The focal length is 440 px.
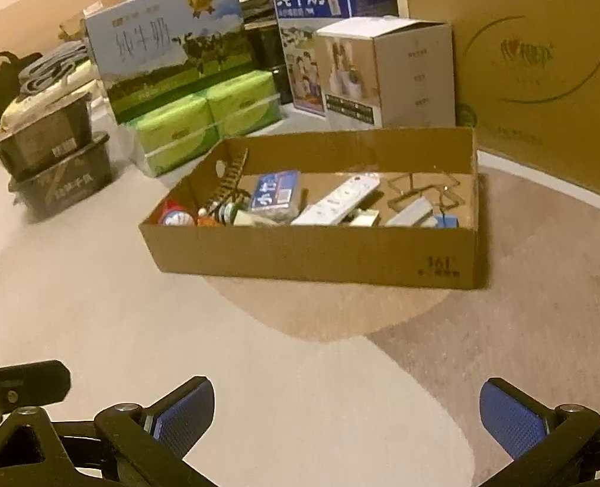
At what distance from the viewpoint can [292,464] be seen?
0.896ft

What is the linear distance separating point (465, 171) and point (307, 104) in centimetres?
37.6

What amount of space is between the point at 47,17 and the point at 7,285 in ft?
4.462

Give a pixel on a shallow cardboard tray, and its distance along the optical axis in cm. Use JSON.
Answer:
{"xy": [313, 255], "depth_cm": 39.6}

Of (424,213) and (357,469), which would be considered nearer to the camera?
(357,469)

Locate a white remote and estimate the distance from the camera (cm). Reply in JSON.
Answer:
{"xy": [340, 202], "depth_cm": 48.0}

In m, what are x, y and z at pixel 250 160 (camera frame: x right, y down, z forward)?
(-0.070, -0.116, 0.609)

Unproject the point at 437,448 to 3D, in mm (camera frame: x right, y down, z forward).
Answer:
(88, 135, 259)

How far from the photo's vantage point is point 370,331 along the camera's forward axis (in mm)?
357

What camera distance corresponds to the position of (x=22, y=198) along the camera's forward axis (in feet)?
2.207

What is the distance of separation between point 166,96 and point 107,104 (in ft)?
0.345

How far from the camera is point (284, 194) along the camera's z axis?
1.644 feet

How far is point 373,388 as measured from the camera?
0.311m

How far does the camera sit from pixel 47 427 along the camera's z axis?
2.90 inches

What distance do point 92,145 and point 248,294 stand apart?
0.476 metres

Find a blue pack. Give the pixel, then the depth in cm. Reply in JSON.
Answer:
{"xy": [276, 191], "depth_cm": 50.8}

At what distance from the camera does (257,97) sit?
750mm

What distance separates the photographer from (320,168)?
584 mm

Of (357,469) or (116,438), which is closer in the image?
(116,438)
